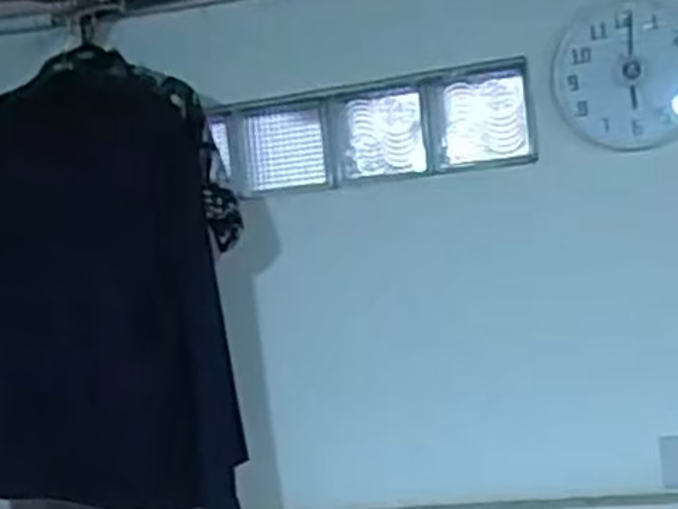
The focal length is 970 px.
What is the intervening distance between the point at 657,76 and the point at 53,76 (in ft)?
3.299

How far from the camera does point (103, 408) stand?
1.537 m

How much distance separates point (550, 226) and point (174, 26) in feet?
2.637

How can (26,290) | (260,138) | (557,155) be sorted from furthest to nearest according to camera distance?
(260,138) → (557,155) → (26,290)

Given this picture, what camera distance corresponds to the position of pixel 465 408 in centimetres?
179.2

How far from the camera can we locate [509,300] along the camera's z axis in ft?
5.747

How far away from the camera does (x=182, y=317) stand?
5.189ft

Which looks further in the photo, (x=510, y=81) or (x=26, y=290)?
(x=510, y=81)

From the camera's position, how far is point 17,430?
1.514 metres

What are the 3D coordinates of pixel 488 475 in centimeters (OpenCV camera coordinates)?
(27.6, 40.8, 177.5)

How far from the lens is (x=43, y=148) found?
1.565m

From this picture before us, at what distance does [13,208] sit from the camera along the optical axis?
1.541 meters

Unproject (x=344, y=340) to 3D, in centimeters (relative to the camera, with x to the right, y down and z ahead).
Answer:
(1.1, 16.3, 182.2)

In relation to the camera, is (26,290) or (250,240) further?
(250,240)

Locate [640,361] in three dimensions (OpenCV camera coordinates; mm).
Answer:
(521, 185, 1659)

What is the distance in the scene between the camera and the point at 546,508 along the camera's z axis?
1665 mm

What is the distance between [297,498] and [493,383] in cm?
43.0

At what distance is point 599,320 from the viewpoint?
1.691 metres

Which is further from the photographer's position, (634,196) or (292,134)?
(292,134)

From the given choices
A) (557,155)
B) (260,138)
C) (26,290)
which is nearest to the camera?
(26,290)

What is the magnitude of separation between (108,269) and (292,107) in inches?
20.27

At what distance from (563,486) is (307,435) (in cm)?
48.0

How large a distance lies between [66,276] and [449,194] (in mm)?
692
